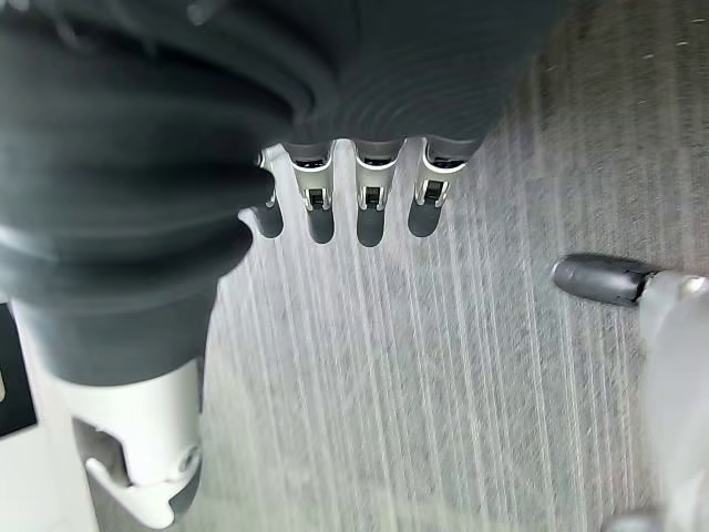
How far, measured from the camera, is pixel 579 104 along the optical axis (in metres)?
0.530

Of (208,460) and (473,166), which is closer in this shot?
(473,166)

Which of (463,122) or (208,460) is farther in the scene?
(208,460)

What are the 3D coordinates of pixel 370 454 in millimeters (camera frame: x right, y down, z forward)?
(75, 412, 842)

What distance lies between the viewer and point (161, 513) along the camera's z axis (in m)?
0.085

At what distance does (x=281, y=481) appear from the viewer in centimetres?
99.5

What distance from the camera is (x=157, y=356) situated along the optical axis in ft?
0.188

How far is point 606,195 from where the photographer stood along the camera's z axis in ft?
1.756

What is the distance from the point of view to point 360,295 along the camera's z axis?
0.780 meters

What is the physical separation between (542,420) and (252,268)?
718 mm

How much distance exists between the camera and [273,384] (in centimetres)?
94.9

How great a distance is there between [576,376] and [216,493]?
110.5cm

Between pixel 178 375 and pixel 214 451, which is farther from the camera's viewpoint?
pixel 214 451

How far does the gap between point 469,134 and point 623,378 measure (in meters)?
0.674

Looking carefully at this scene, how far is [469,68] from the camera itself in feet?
0.205

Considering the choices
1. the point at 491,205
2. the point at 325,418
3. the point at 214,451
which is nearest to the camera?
the point at 491,205

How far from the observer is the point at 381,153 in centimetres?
13.8

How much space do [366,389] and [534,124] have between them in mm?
615

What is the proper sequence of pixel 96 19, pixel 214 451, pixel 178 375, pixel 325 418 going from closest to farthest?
pixel 96 19
pixel 178 375
pixel 325 418
pixel 214 451

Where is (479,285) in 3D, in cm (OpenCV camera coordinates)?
(26.1, 0.4, 65.4)

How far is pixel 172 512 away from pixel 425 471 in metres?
0.810

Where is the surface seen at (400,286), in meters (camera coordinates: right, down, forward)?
(0.128, 0.007, 0.731)

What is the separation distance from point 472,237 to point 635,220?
231 mm
